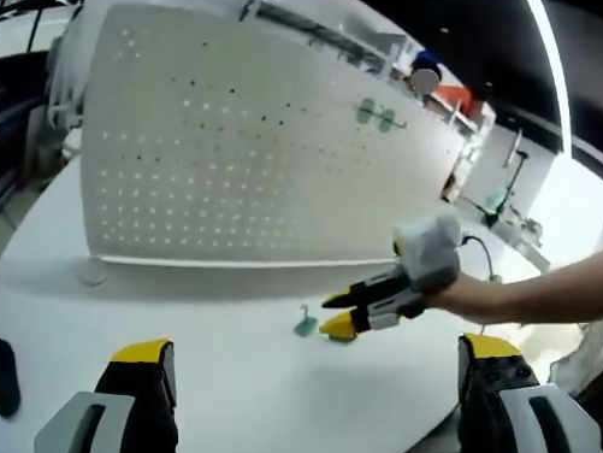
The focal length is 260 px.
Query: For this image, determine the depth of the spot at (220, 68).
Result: Looking through the camera, the spot at (220, 68) is about 10.1 in away.
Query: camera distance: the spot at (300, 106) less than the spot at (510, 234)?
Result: Yes.
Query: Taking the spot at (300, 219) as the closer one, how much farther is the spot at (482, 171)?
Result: The depth of the spot at (482, 171) exceeds that of the spot at (300, 219) by 140.1 in.
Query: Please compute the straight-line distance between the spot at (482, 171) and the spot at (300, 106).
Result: The Euclidean distance from the spot at (482, 171) to the spot at (300, 106) measures 203.0 in.
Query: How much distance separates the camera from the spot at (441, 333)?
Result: The distance from the camera to the spot at (441, 333) is 17.6 in.
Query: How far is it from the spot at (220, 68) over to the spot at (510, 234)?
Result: The distance from the spot at (220, 68) to the spot at (510, 234) is 136.9 in.
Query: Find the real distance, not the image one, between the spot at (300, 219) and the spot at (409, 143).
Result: Taking depth into account, the spot at (300, 219) and the spot at (409, 143) are 10.1 in apart.
